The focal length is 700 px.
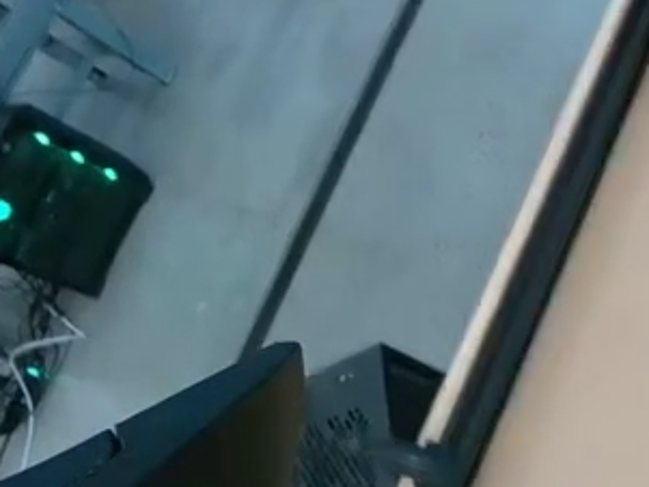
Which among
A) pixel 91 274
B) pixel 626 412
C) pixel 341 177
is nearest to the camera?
pixel 626 412

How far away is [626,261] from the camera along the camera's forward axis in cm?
37.4

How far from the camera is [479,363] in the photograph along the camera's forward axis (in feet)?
1.228

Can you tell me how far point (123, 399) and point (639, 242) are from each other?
1.699 m

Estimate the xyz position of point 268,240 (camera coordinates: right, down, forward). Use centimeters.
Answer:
(-12.8, -0.8, 180.6)

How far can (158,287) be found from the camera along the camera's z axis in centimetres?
203.6

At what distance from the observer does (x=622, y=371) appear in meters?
0.351

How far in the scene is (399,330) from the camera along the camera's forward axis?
4.497 ft

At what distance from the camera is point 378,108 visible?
5.804ft

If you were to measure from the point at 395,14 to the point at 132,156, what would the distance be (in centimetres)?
109.5

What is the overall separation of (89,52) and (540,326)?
2.448 m

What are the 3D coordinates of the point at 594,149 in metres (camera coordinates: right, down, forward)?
(0.159, -0.056, 0.394)

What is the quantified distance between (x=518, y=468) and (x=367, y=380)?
42.8 cm

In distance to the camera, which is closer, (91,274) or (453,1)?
(453,1)

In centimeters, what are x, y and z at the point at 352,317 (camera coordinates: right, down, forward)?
(6.4, 15.5, 147.4)

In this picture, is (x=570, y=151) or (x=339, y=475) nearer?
(x=570, y=151)

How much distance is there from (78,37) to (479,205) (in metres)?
1.684

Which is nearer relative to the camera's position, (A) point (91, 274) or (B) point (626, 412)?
(B) point (626, 412)

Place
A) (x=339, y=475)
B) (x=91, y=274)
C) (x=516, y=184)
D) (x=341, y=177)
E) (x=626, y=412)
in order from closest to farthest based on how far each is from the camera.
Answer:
1. (x=626, y=412)
2. (x=339, y=475)
3. (x=516, y=184)
4. (x=341, y=177)
5. (x=91, y=274)

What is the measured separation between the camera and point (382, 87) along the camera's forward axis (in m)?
1.799

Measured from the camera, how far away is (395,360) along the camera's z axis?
792 millimetres

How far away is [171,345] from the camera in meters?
1.865

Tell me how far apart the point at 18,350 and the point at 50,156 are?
59.3 centimetres
